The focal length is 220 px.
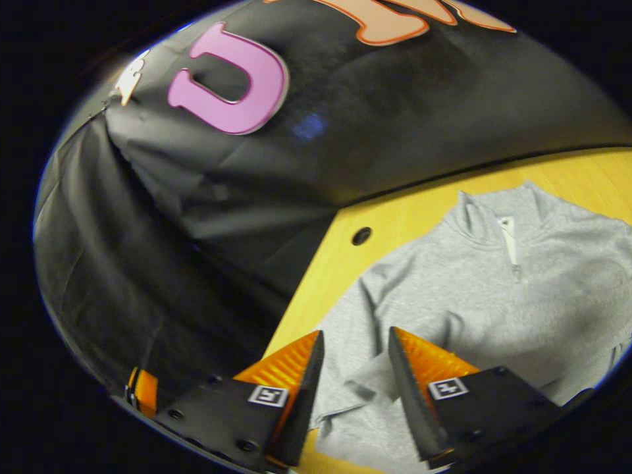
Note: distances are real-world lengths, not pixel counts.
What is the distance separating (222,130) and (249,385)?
479mm

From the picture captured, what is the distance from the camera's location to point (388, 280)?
0.299m

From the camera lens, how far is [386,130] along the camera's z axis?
0.323 metres

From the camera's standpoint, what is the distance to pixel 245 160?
42.6 centimetres

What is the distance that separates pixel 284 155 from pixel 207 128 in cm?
20.1

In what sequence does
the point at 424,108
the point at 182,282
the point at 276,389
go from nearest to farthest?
the point at 276,389 → the point at 424,108 → the point at 182,282

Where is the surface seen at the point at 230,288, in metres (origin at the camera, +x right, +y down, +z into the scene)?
(-0.345, 0.221, 0.765)

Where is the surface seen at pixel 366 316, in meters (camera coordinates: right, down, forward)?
(0.068, 0.127, 0.272)

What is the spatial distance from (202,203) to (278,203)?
0.731ft

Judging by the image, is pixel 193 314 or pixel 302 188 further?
pixel 193 314

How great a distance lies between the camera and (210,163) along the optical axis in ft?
1.420

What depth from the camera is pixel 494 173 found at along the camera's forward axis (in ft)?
0.899

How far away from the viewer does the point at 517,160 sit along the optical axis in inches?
9.47

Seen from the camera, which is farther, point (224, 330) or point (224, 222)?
point (224, 330)

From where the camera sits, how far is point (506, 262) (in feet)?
0.552

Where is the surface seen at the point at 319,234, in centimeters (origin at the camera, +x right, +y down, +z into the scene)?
(1.0, -0.8, 60.9)

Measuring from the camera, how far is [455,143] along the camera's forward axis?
0.279 metres

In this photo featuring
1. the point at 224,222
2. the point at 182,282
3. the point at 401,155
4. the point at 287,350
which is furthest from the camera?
the point at 182,282

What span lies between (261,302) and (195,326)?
321 millimetres

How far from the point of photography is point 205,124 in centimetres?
35.3

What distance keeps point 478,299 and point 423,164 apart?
30.2cm

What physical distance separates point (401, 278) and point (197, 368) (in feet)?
2.685

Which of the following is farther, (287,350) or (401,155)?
(401,155)
